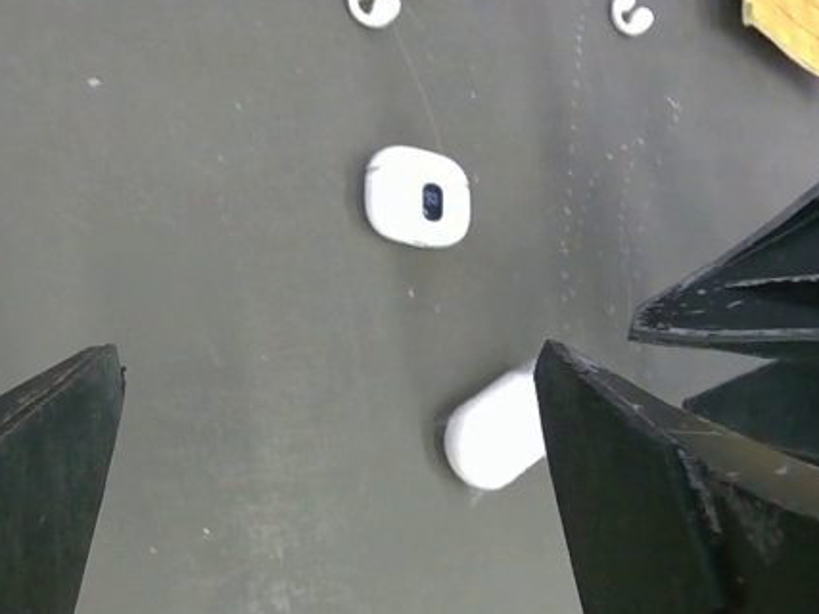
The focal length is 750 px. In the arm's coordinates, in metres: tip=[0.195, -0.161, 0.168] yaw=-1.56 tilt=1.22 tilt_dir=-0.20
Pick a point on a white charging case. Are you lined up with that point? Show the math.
White charging case: at (419, 204)
Where the gripper would land if lowered straight down: (129, 424)
Error right in the image: about 0.117 m
Error up in the image: about 0.101 m
Image right, in the arm's axes = (cos(yaw), sin(yaw)) = (cos(-1.56), sin(-1.56)) = (0.011, -1.000)
Image up, in the arm's axes = (-sin(yaw), cos(yaw)) = (1.000, 0.011)
Move = error right * image right + error up * image up = 0.117 * (0.011, -1.000) + 0.101 * (1.000, 0.011) = (0.102, -0.116) m
New position = tip + move = (0.195, -0.161) + (0.102, -0.116) = (0.297, -0.277) m
Length of the move = sqrt(0.102^2 + (-0.116)^2) = 0.154 m
Lined up (within 0.02 m)? 0.154 >= 0.02, so no
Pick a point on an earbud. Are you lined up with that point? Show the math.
Earbud: at (384, 8)
Where the gripper would land if lowered straight down: (129, 424)
Error right in the image: about 0.108 m
Error up in the image: about 0.209 m
Image right, in the arm's axes = (cos(yaw), sin(yaw)) = (cos(-1.56), sin(-1.56)) = (0.011, -1.000)
Image up, in the arm's axes = (-sin(yaw), cos(yaw)) = (1.000, 0.011)
Move = error right * image right + error up * image up = 0.108 * (0.011, -1.000) + 0.209 * (1.000, 0.011) = (0.210, -0.106) m
New position = tip + move = (0.195, -0.161) + (0.210, -0.106) = (0.405, -0.267) m
Length of the move = sqrt(0.210^2 + (-0.106)^2) = 0.235 m
Lined up (within 0.02 m)? 0.235 >= 0.02, so no
